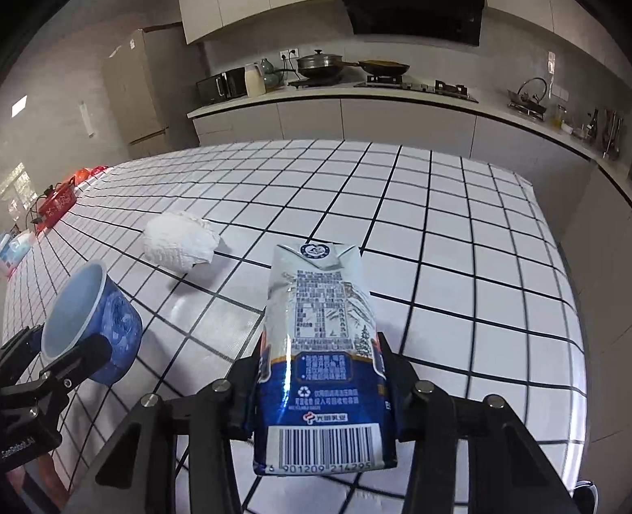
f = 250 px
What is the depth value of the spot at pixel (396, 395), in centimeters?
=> 6.9
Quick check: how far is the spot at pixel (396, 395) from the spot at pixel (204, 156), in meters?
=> 0.500
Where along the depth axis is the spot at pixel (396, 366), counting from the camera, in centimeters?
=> 8.3
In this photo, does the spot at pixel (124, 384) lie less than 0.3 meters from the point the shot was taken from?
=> Yes
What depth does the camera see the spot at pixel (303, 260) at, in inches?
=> 4.2
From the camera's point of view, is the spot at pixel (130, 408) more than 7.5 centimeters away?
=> Yes
